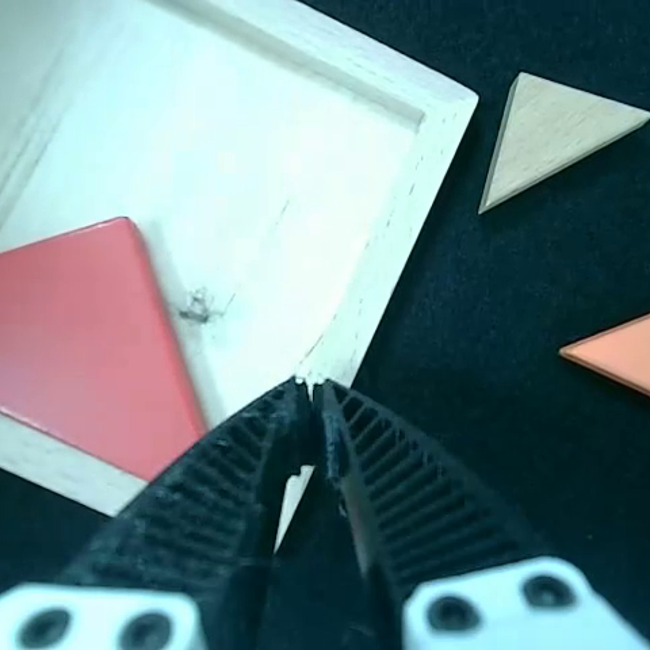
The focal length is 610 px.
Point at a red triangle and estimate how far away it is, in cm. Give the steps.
Pixel: (57, 340)
Opposite edges: (20, 248), (85, 451)
Size in pixels = √((85 - 20)² + (451 - 248)²) = 213 px
Actual size ≈ 5.0 cm
Depth = focal length × actual size / size in pixels = 610 × 5.0 / 213 = 14.3 cm
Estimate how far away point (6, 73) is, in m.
0.150
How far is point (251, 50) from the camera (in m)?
0.154
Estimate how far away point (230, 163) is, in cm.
15.1
